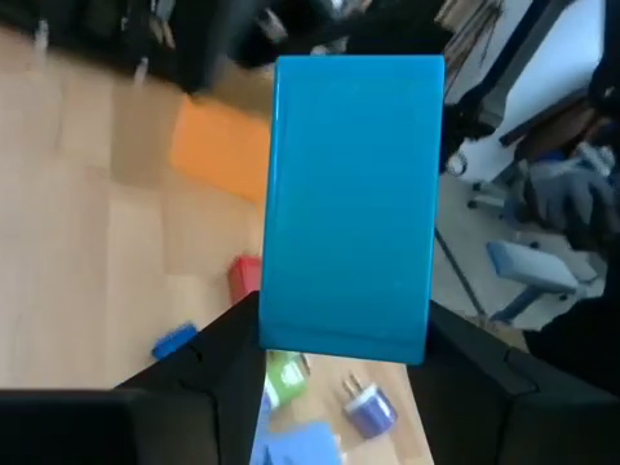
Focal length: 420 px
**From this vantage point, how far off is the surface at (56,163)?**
About 0.362 m.

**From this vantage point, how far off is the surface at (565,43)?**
About 2.735 m.

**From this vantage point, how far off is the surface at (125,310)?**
About 0.311 m.

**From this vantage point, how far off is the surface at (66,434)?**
About 0.035 m.

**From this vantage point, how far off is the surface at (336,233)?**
About 0.085 m.

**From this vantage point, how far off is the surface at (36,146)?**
About 0.362 m.

